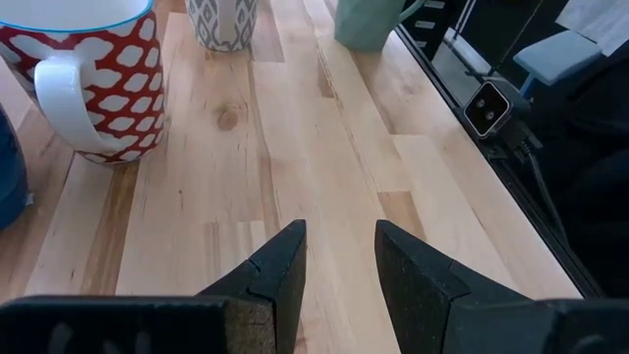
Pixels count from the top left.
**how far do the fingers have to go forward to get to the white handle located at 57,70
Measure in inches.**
2.3 inches forward.

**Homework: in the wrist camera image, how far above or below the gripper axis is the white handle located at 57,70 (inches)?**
2.1 inches up in the wrist view.

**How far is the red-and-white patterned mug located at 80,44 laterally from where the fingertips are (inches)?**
My estimate is 5.0 inches left.

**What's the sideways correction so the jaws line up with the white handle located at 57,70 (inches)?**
5.2 inches left, approximately.

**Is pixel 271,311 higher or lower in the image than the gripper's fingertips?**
Pixel 271,311 is lower in the image.

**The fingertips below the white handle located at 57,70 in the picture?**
Yes.

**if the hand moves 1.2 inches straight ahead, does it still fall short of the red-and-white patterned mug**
yes

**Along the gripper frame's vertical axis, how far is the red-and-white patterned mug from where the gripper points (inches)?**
2.6 inches up in the wrist view.

